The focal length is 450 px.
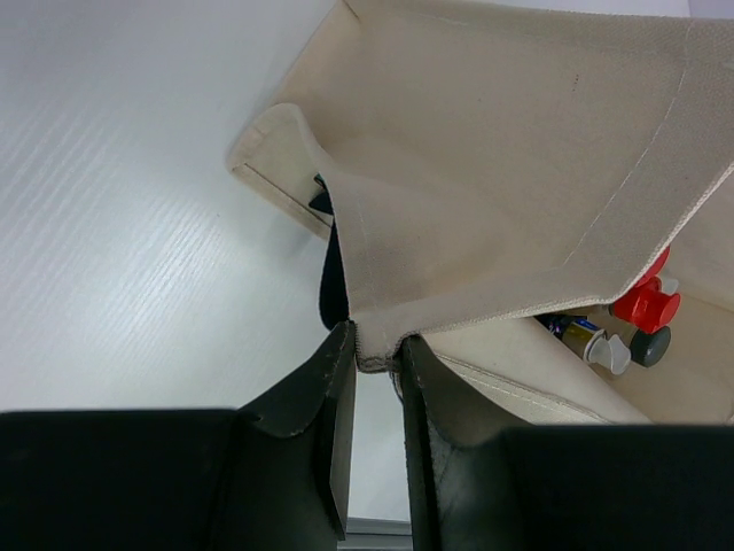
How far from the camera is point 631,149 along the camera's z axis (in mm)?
127

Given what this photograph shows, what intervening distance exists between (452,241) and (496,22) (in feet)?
0.301

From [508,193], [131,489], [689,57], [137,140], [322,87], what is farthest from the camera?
[322,87]

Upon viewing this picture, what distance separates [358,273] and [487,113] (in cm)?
8.0

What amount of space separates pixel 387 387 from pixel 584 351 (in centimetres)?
20.6

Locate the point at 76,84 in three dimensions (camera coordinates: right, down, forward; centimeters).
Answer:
(-14.8, -9.6, 22.1)

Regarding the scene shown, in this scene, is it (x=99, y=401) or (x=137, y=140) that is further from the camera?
(x=99, y=401)

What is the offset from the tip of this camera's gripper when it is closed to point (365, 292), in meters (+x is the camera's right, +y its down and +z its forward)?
(-0.003, -0.014, -0.009)

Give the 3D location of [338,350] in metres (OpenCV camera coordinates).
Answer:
(-0.009, 0.020, 0.120)

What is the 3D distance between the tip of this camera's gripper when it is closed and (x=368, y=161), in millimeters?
83

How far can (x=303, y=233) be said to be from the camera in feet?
1.081

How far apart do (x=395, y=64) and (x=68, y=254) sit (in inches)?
8.10

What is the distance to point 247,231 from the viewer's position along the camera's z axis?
0.304m

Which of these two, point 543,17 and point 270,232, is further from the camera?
point 270,232

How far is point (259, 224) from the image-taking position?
0.307 m

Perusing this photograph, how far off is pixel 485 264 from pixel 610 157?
0.156 feet

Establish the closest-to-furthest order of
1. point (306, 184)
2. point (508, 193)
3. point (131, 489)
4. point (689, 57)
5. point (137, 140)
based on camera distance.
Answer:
point (131, 489) < point (689, 57) < point (508, 193) < point (137, 140) < point (306, 184)

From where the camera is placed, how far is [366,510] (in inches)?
20.56

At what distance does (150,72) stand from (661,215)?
0.811ft

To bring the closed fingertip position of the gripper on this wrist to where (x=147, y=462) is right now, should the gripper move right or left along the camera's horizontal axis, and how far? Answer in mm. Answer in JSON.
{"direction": "left", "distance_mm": 17}

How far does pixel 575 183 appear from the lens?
13.6 centimetres

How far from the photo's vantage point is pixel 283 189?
30.5 cm

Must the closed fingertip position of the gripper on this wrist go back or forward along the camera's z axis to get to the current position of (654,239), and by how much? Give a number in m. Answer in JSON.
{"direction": "back", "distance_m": 0.032}

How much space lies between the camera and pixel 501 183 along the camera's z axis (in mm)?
154

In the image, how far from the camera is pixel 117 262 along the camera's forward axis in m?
0.264

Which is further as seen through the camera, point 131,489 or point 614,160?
point 614,160

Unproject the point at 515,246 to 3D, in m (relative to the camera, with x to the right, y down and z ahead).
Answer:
(0.045, -0.009, 0.140)
